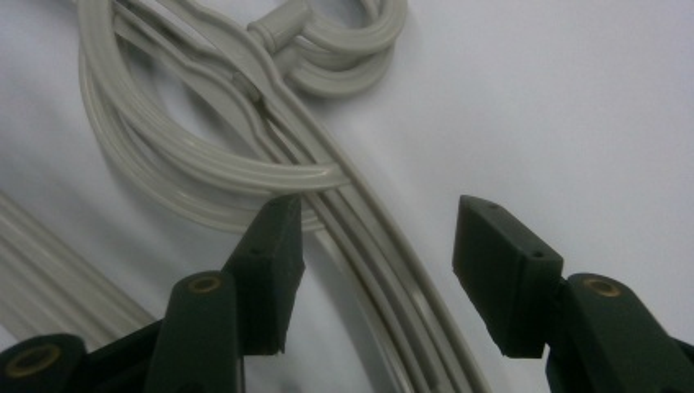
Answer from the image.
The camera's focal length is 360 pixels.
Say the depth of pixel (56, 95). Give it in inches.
Close to 5.8 inches.
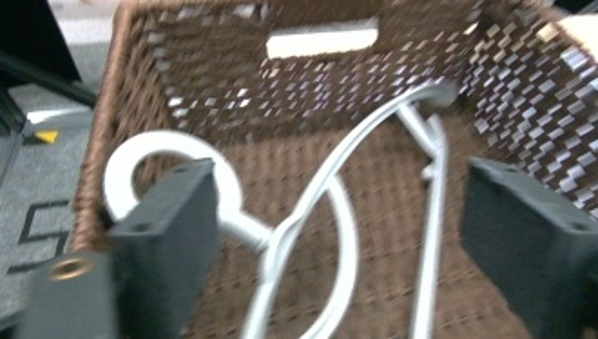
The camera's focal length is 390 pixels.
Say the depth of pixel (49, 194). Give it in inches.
Close to 42.3 inches.
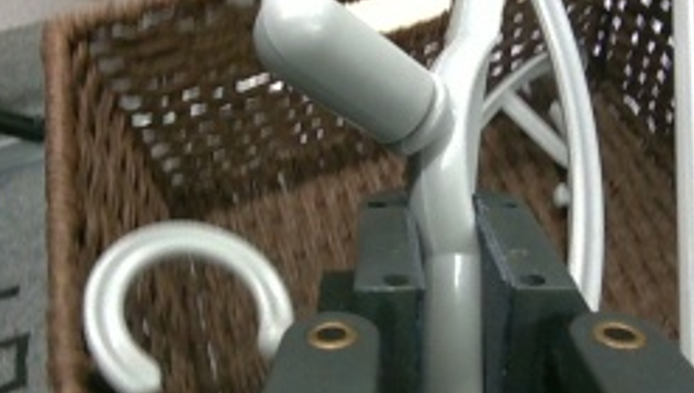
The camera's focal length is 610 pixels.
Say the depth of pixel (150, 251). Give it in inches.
Close to 7.7 inches.
